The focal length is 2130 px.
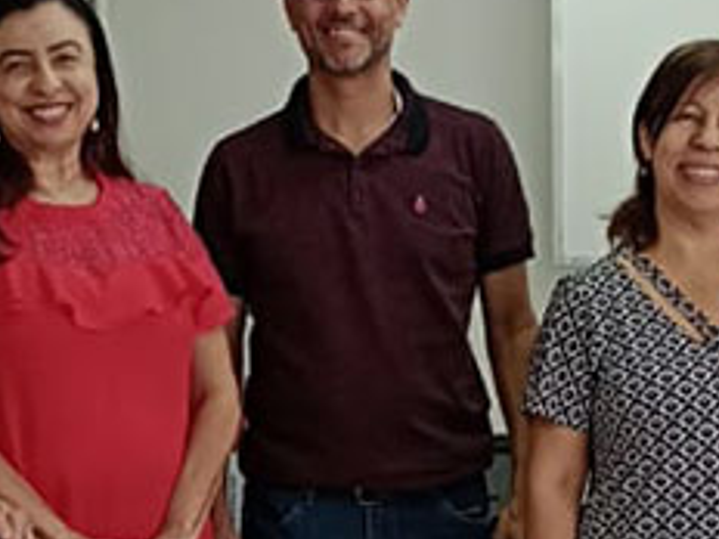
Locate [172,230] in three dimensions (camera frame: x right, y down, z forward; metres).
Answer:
(-0.26, -0.05, 2.91)

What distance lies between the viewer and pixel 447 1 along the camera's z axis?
6087 millimetres

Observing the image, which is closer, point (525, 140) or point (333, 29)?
point (333, 29)

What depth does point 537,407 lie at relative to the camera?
279 centimetres

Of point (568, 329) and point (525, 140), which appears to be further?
point (525, 140)

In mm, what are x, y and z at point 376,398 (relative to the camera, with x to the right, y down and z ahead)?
(24, 184, 3039)

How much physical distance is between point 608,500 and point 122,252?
2.37 feet

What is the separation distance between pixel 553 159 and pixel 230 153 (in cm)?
298

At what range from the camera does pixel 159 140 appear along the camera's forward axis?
619 cm

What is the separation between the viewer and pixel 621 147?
19.6 ft

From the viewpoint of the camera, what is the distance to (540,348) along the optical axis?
2830mm

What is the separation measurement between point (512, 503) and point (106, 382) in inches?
28.7

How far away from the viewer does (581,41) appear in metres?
5.93

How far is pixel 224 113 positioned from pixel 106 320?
11.3 ft

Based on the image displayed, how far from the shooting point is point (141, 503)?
2.82 metres

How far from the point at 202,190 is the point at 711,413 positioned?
2.86 ft

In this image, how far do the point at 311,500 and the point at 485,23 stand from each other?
3.22m

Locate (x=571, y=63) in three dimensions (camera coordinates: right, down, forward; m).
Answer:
(0.59, -0.57, 5.94)

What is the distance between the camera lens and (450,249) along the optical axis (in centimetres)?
309

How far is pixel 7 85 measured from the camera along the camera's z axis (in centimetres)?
279

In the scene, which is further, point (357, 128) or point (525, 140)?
point (525, 140)
